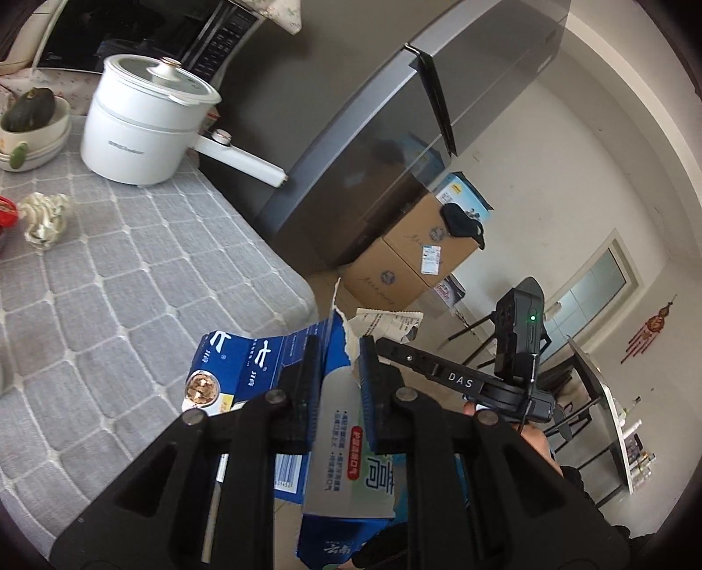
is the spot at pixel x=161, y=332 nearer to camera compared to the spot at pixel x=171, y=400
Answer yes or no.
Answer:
no
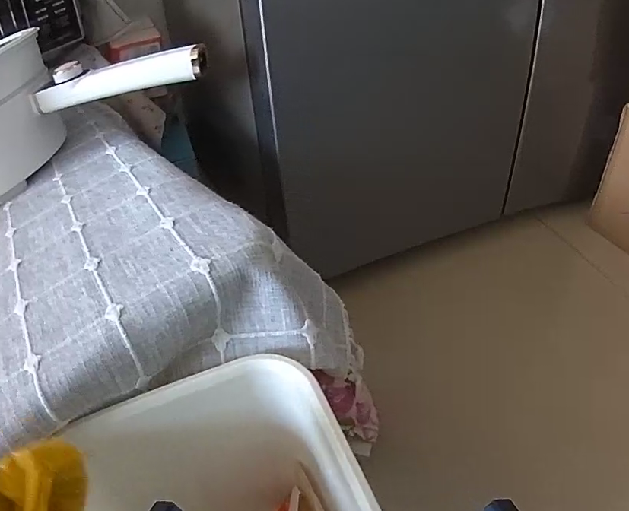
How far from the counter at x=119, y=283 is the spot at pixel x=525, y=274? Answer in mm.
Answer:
~674 millimeters
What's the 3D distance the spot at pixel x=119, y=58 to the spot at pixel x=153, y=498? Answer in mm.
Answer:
Somewhere around 703 millimeters.
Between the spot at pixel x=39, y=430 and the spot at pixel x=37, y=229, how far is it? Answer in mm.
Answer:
~235 millimeters
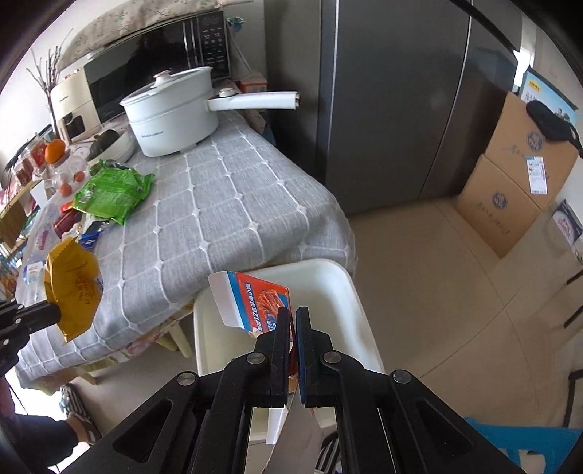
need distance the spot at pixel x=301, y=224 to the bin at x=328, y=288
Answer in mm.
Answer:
About 112 millimeters, straight-line.
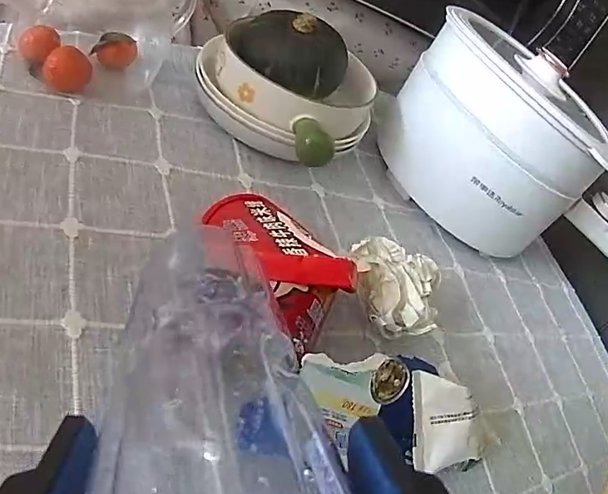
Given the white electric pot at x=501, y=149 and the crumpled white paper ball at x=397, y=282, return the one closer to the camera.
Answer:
The crumpled white paper ball is closer.
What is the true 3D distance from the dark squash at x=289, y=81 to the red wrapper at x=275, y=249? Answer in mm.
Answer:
189 millimeters or so.
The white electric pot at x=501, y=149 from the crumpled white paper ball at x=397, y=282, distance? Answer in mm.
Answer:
My estimate is 178 millimeters.
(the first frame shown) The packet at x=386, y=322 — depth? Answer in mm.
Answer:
Estimated at 265 millimeters.
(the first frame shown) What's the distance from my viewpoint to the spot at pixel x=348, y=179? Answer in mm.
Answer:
About 657 millimeters.
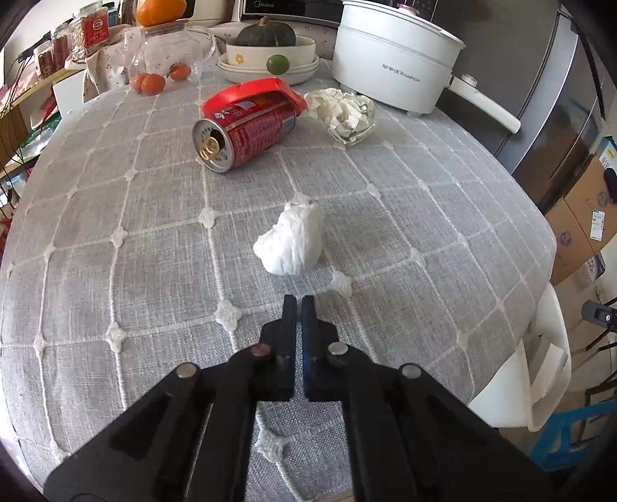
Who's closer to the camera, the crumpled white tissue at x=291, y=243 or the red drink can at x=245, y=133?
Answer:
Should be the crumpled white tissue.
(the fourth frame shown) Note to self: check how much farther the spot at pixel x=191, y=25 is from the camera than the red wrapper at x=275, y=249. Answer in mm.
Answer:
About 243 millimeters.
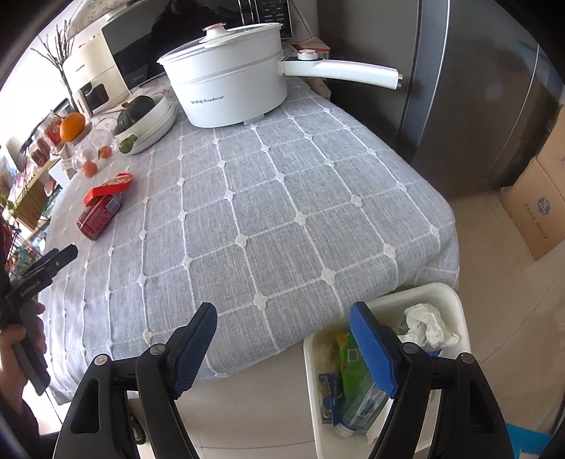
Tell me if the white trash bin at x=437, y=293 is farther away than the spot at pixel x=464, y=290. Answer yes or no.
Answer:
no
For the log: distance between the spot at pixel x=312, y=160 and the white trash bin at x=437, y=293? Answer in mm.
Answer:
About 254 millimeters, straight-line.
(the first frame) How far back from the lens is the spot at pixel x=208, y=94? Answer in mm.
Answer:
The spot at pixel x=208, y=94 sits about 341 millimeters away.
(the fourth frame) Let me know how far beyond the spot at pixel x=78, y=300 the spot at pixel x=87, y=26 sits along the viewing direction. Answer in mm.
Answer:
That's about 134 millimeters.
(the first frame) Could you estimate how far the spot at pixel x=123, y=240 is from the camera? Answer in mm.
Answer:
The depth is 273 millimeters.
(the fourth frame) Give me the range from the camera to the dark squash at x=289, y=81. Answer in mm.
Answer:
Depth: 416 millimeters.
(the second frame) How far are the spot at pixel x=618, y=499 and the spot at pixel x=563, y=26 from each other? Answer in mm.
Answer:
Looks like 697 millimeters.
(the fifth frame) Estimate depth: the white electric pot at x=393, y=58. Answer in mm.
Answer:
Maybe 253 millimeters.
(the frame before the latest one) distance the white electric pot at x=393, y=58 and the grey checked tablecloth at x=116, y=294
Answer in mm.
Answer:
Roughly 422 millimeters in a straight line.
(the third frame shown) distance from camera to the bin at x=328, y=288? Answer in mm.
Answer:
347 millimeters, roughly.
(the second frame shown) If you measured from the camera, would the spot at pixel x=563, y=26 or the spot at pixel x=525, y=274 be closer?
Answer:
Closer: the spot at pixel x=563, y=26
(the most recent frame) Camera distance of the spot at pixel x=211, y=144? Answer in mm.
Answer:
Roughly 335 millimeters.
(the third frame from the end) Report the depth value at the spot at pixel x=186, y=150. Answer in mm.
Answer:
Maybe 403 millimeters.
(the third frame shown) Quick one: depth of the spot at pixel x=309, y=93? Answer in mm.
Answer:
449 millimeters or so.
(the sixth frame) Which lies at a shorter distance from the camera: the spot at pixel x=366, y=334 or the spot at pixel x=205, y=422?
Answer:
It looks like the spot at pixel x=366, y=334 is nearer.
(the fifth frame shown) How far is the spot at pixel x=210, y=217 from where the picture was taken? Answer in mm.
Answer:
About 156 millimeters from the camera.
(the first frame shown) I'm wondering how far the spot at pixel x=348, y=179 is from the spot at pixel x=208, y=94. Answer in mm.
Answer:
404 millimeters
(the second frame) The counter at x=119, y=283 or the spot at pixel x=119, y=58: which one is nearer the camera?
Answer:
The counter at x=119, y=283 sits closer.
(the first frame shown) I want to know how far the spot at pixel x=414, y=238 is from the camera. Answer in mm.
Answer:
Its depth is about 1134 millimeters.
